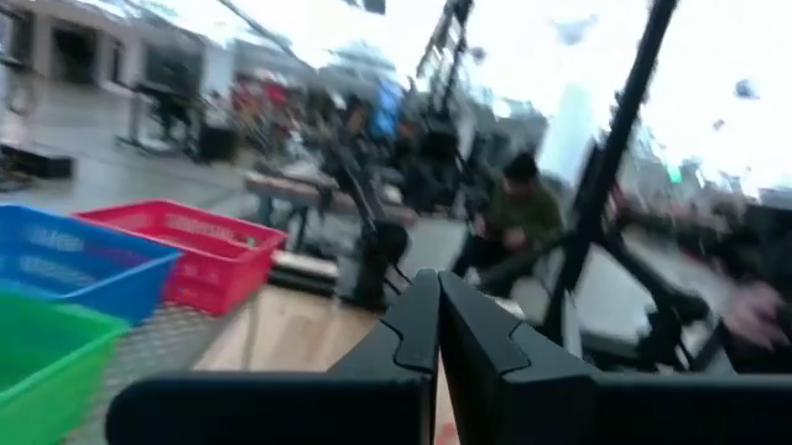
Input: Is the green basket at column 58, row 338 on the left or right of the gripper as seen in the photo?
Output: left
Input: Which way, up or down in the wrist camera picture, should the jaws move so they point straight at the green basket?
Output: down
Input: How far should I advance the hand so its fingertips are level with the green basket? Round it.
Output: 8 cm
